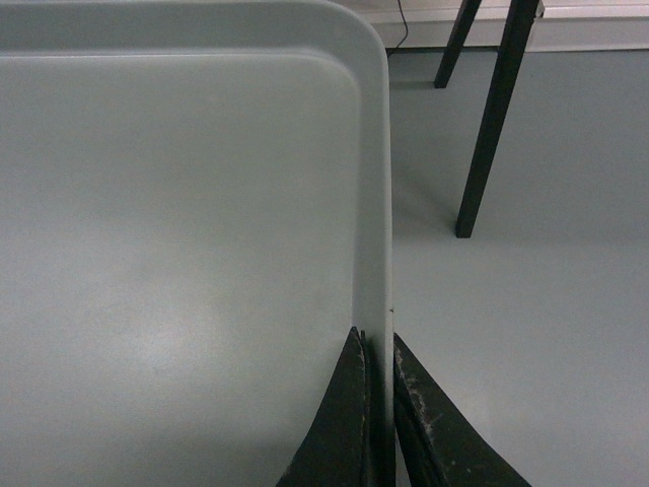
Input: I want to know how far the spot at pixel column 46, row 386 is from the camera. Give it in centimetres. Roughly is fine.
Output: roughly 10 cm
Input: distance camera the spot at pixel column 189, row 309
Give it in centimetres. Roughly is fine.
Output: roughly 11 cm
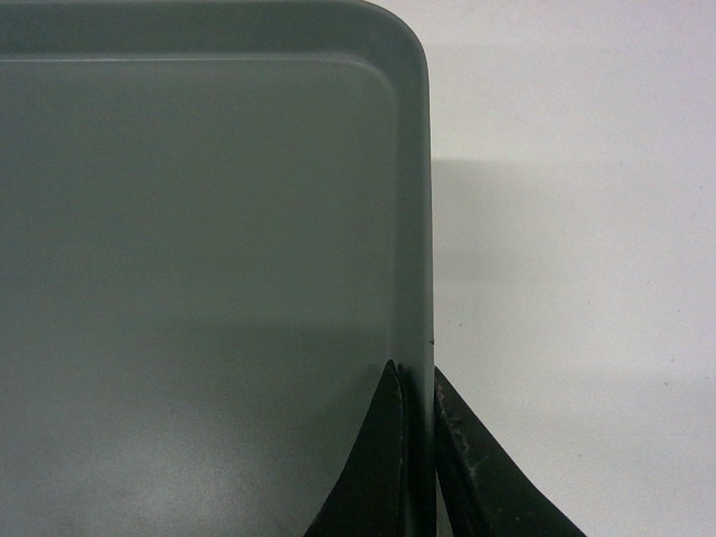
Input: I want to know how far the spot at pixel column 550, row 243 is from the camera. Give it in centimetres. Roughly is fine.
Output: roughly 20 cm
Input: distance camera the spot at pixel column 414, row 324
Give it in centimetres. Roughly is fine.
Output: roughly 10 cm
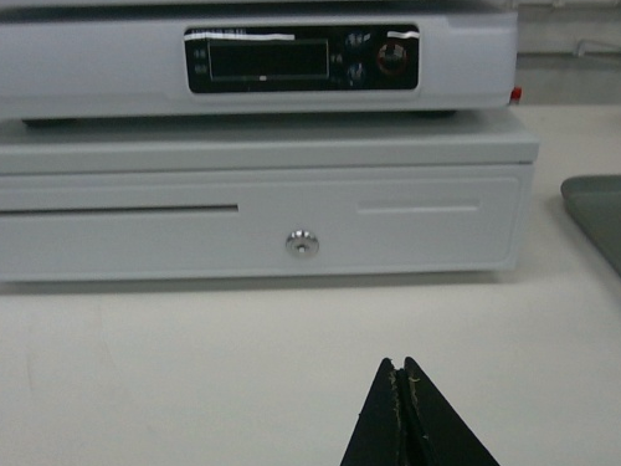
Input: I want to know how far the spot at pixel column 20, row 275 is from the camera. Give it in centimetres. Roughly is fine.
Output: roughly 37 cm
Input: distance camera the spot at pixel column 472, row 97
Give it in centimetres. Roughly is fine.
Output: roughly 30 cm
